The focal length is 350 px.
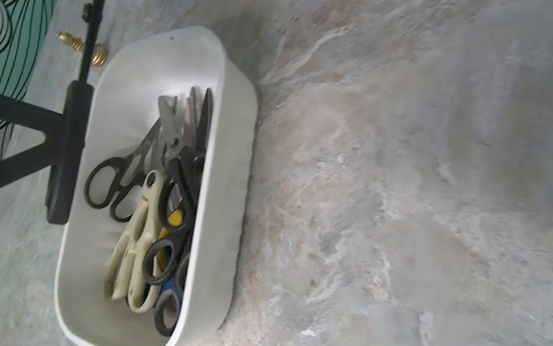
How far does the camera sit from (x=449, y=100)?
23.2 cm

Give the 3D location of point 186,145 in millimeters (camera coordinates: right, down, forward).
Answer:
(-84, -24, 331)

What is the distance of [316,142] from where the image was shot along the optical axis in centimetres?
27.7

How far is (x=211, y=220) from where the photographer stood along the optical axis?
246mm

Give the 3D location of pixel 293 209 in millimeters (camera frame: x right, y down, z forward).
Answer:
(14, 27, 275)

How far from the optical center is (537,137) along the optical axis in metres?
0.202

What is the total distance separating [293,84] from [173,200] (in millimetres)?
147

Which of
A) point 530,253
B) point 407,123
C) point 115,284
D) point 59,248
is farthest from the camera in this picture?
point 59,248

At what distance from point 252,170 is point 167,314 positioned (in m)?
0.132

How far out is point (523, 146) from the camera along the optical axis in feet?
0.673

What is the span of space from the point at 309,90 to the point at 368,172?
85 millimetres

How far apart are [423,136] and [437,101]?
0.94 inches

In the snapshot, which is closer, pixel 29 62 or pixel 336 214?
pixel 336 214

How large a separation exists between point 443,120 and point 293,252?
0.136 metres

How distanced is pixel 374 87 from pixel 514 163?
10.4 centimetres

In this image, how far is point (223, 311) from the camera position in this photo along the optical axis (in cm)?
27.1

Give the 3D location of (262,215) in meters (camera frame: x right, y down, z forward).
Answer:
(-0.011, 0.033, 0.289)

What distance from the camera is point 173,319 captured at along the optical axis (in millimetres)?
278

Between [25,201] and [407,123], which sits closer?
[407,123]

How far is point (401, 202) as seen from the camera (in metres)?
0.233

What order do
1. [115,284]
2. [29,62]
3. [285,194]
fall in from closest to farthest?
[285,194] → [115,284] → [29,62]

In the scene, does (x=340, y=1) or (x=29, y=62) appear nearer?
(x=340, y=1)

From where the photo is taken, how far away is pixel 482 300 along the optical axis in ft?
0.648
